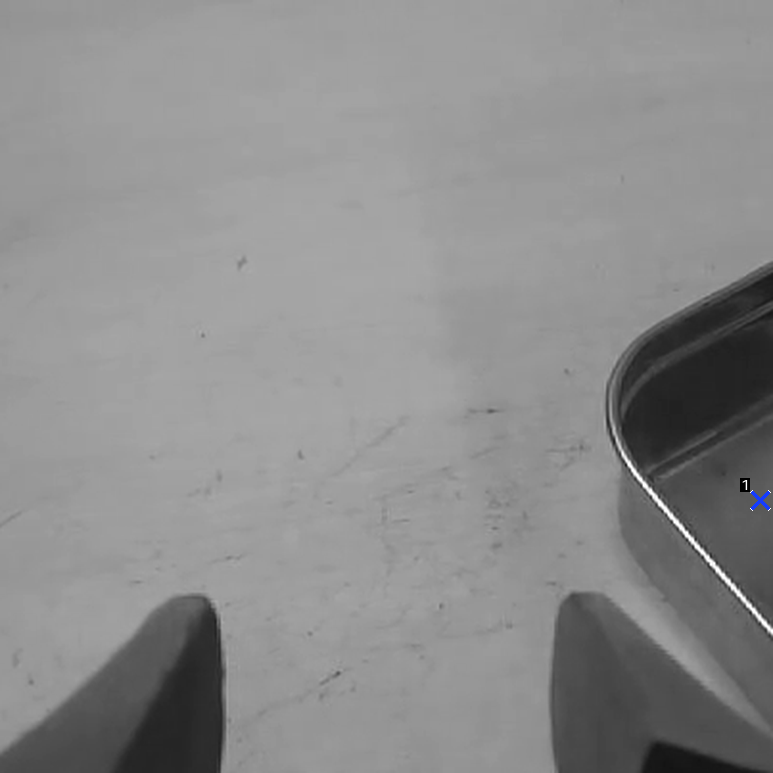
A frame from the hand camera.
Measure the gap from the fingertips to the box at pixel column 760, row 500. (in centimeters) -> 22.1
